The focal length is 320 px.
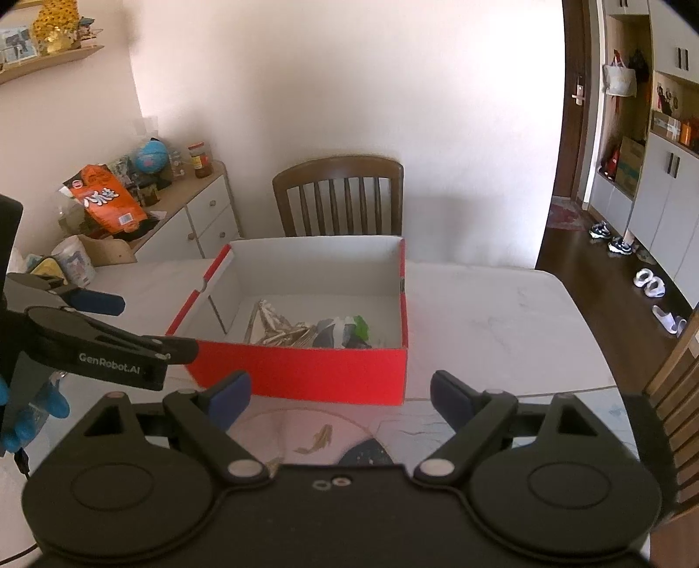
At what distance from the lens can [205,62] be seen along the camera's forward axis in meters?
0.868

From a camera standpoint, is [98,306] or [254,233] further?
[254,233]

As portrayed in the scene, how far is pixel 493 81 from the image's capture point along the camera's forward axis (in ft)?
2.648

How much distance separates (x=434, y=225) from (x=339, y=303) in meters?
0.833

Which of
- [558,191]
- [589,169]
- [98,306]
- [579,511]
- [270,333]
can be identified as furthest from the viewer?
[558,191]

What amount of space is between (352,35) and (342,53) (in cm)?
7.5

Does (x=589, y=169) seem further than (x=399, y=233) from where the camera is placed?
Yes

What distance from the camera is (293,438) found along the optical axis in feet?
1.143

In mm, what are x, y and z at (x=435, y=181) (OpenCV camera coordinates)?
(335, -424, 1091)

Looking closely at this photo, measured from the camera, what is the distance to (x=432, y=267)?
1.863ft

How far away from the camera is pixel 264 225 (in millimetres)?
1314

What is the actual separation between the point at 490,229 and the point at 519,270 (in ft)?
2.376

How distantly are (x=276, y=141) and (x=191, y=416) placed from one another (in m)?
1.181

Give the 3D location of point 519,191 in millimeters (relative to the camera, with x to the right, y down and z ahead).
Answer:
(668, -402, 1050)

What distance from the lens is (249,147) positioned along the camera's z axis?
109.2 cm

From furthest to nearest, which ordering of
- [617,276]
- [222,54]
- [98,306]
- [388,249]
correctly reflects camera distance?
[617,276] > [222,54] > [388,249] > [98,306]

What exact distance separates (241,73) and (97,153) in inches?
23.31

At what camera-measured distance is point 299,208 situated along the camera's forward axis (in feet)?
3.762

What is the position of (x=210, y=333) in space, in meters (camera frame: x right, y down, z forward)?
(-0.191, 0.051, 0.442)

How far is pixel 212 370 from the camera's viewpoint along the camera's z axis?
371mm

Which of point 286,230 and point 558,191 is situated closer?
point 286,230

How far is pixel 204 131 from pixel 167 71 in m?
0.318

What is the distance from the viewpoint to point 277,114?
1.000 meters
